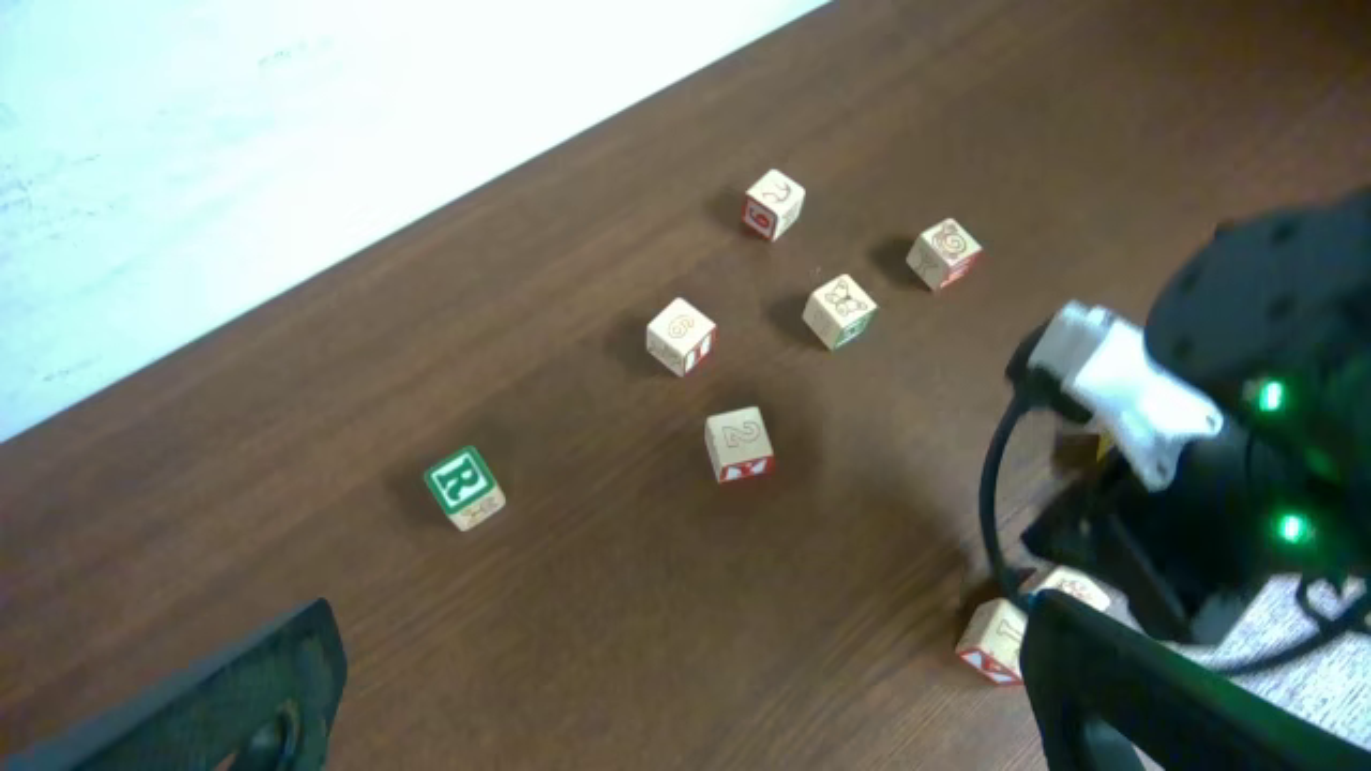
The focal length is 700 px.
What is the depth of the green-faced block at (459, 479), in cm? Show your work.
Real size ≈ 4.0 cm
Opposite edges: (447, 458), (483, 519)
Apparent size = √((483 − 447)² + (519 − 458)²) = 71 px
Distance from the camera = focal length × real size ÷ apparent size = 700 × 4.0 ÷ 71 = 39.4 cm
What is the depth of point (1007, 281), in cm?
48.4
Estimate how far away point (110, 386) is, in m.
0.421
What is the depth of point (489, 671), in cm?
35.8
